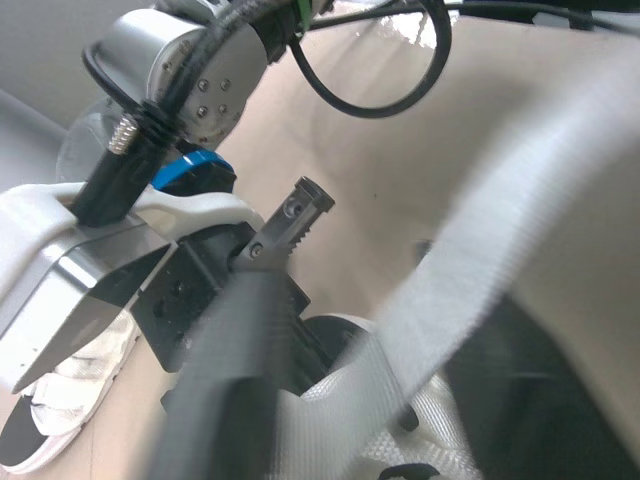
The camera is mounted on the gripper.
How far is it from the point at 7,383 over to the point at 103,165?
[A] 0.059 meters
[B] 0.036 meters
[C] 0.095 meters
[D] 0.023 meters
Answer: A
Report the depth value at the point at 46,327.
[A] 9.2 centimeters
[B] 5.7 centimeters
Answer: A
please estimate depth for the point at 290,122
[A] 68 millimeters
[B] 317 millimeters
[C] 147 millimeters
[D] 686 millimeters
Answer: B
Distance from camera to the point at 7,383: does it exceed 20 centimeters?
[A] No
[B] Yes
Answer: A
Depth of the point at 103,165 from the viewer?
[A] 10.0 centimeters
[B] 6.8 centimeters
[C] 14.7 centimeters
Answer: A
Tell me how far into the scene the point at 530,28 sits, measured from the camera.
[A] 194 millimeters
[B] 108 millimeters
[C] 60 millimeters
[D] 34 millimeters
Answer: A
